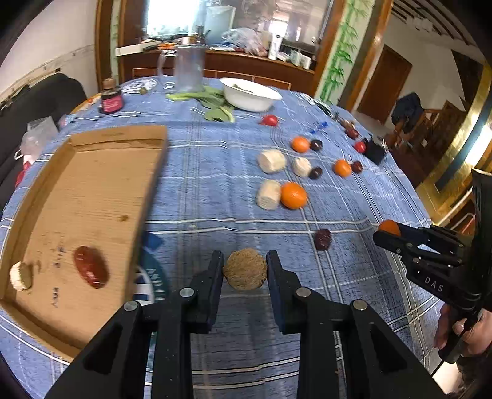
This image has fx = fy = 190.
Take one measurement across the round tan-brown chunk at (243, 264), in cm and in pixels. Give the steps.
Real size ≈ 2.6 cm
Endpoints: (239, 249), (250, 290)
Apparent size = √((250 − 239)² + (290 − 249)²) = 42 px
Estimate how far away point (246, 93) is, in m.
0.344
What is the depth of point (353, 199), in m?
0.281
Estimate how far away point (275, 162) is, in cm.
25.7
